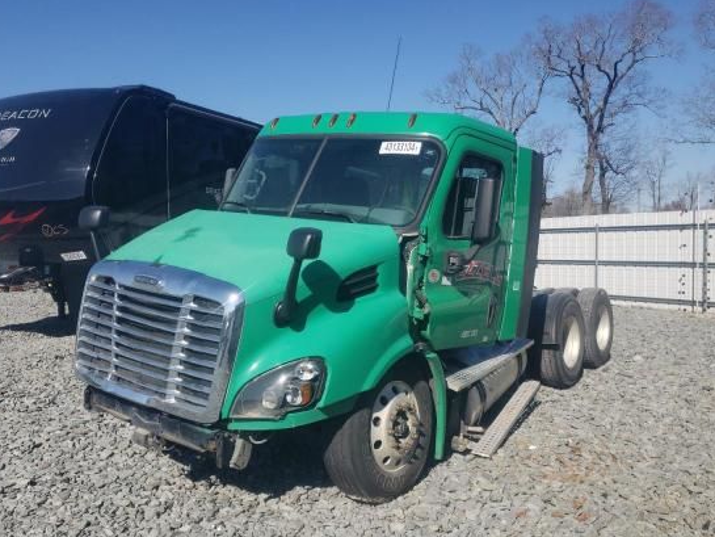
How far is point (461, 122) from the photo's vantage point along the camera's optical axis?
4944 mm

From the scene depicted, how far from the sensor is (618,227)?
50.9 feet

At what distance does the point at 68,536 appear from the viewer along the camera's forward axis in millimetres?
3706

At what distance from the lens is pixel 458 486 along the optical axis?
448 centimetres

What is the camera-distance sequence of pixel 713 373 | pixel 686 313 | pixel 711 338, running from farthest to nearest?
pixel 686 313
pixel 711 338
pixel 713 373

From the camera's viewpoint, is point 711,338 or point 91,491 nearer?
point 91,491

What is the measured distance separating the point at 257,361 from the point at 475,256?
2248 mm

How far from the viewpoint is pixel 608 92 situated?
33.0 metres

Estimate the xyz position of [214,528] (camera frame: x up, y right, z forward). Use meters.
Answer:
(-1.60, -0.88, 3.87)

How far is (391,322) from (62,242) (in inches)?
206

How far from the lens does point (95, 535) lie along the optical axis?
374cm

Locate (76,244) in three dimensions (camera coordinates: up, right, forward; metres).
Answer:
(0.28, -3.37, 7.65)

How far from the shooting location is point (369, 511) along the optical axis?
4116mm

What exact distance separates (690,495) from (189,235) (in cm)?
396

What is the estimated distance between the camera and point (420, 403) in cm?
442

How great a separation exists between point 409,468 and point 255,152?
290 cm

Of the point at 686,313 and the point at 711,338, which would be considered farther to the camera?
the point at 686,313

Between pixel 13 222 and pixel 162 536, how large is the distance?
547 cm

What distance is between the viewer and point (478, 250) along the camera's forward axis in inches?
201

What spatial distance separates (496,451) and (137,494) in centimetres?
269

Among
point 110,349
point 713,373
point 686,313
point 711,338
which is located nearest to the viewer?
point 110,349

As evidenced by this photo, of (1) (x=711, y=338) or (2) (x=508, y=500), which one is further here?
(1) (x=711, y=338)

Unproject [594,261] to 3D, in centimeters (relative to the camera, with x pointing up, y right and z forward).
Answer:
(16, 603, 1603)
